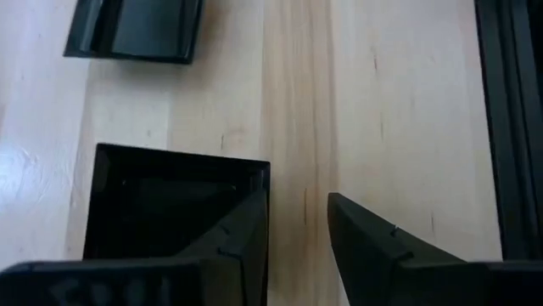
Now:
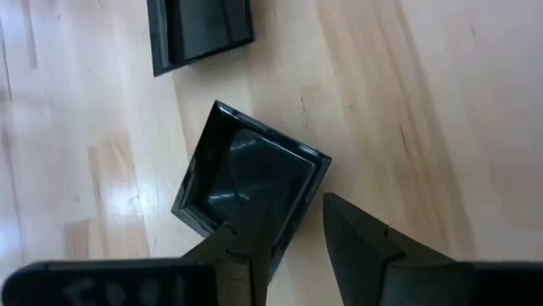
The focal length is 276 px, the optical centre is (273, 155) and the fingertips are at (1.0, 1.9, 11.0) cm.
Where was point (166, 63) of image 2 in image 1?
[86, 47]
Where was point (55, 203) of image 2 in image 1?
out of view
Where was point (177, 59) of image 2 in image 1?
[101, 48]
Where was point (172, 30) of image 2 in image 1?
[107, 15]
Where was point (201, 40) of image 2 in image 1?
[139, 40]
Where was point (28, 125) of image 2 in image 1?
out of view
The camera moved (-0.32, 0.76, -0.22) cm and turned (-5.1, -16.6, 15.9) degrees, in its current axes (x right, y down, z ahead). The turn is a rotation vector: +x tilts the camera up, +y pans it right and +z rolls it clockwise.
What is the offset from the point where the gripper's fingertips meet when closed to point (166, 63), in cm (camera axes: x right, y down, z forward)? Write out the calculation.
Match in image 1: (86, 47)
Lens distortion: small
With the camera's turn undone = (86, 47) rotated by (5.1, 16.6, -15.9) degrees = (160, 76)
Disparity in y = 76 - 63 = 13 px
Pixels from centre = 76 - 155 = -79 px
Depth = (focal length * move down - pixels from centre * move ahead) / disparity = (276 * 0.76 - (-79) * (-0.22)) / 13 = (209.76 - 17.38) / 13 = 192.38 / 13 = 14.8 cm
Right of the camera = (x - centre x) * depth / focal length = (166 - 273) * 14.8 / 276 = -5.7 cm
Down from the camera = (y - centre y) * depth / focal length = (63 - 155) * 14.8 / 276 = -4.9 cm
From the fingertips = (right, down, depth) - fingertips = (-5.7, -4.9, 14.8) - (1.0, 1.9, 11.0) = (-6.7, -6.8, 3.8) cm
If I closed now, would that point be between the fingertips? no
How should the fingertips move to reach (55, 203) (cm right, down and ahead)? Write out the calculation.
Match in image 1: out of view, so can't triangulate
Estimated depth ≈ 20.4 cm
Right of the camera ≈ -16.4 cm
Down from the camera ≈ 3.6 cm
From the fingertips = (right, down, depth) - fingertips = (-16.4, 3.6, 20.4) - (1.0, 1.9, 11.0) = (-17.4, 1.7, 9.4) cm
If I closed now, would that point be between the fingertips? no
